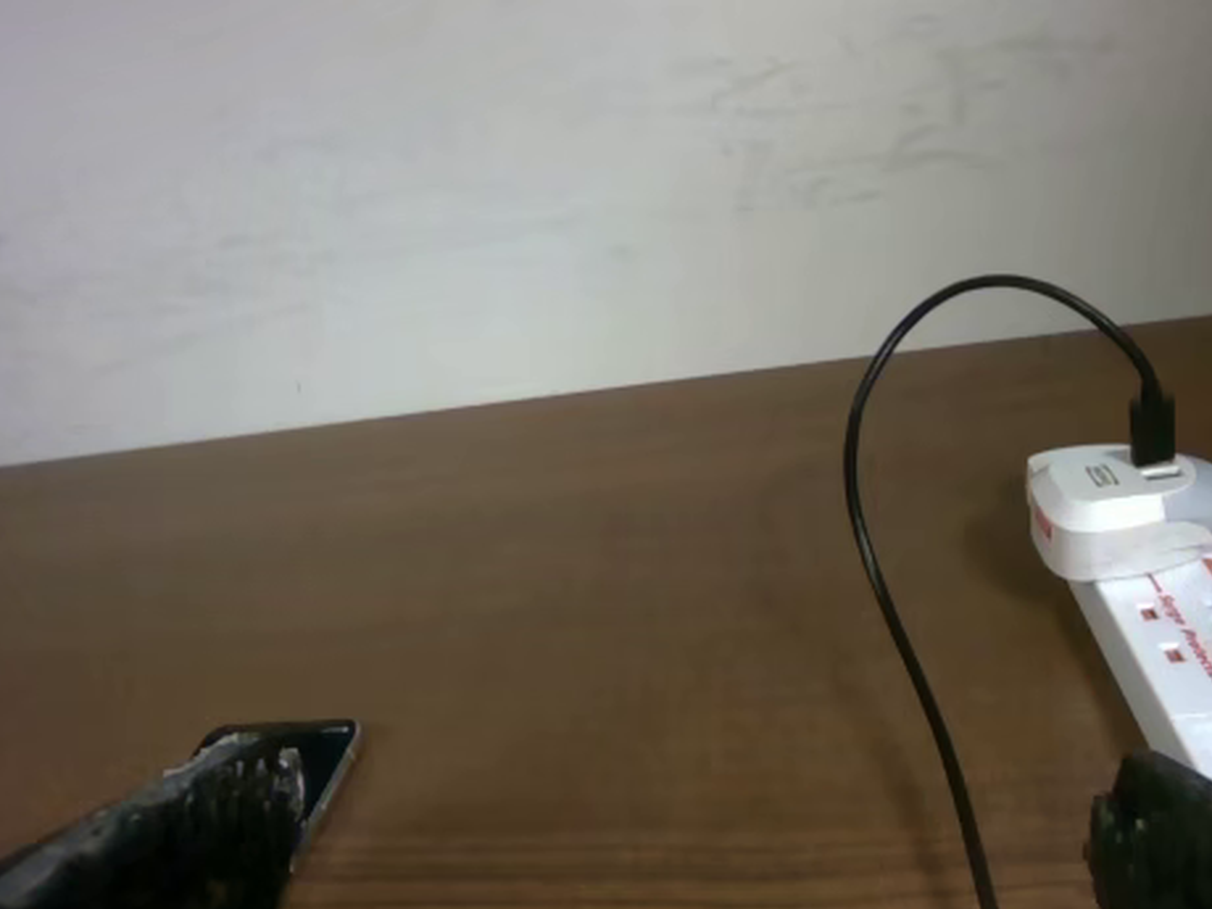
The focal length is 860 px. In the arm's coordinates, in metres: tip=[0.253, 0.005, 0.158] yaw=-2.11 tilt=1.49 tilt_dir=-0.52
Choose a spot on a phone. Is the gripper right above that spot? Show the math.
Phone: at (322, 739)
Spot straight below the gripper: below the picture
Error right in the picture ≈ -0.187 m
Error up in the picture ≈ 0.184 m
Picture right, in the arm's axes = (cos(yaw), sin(yaw)) = (cos(-2.11), sin(-2.11)) = (-0.513, -0.858)
Picture up, in the arm's axes = (-sin(yaw), cos(yaw)) = (0.858, -0.513)
Move = error right × picture right + error up × picture up = -0.187 × (-0.513, -0.858) + 0.184 × (0.858, -0.513) = (0.254, 0.066) m
New position = tip + move = (0.253, 0.005) + (0.254, 0.066) = (0.507, 0.071) m
Length of the move = √(0.254² + 0.066²) = 0.262 m
Lined up (within 0.02 m)? 0.262 ≥ 0.02, so no
